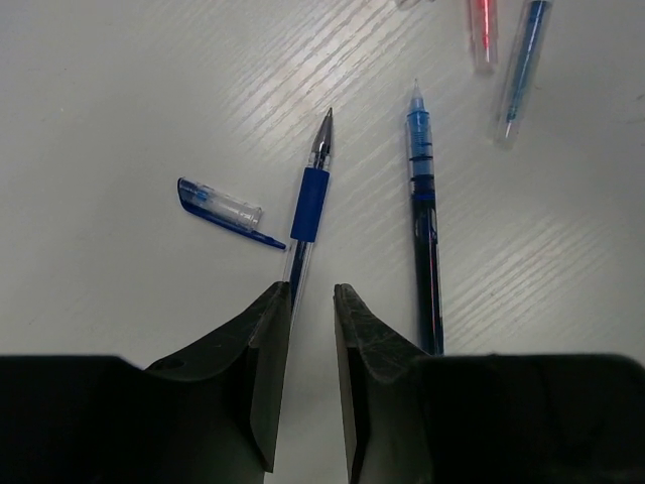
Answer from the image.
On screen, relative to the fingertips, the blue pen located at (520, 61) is higher.
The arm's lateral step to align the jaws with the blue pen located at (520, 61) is 8.5cm to the right.
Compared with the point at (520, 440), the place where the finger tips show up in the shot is higher.
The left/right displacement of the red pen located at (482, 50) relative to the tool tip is 7.0cm to the right.
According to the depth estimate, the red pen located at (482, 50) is 15.8cm from the camera.
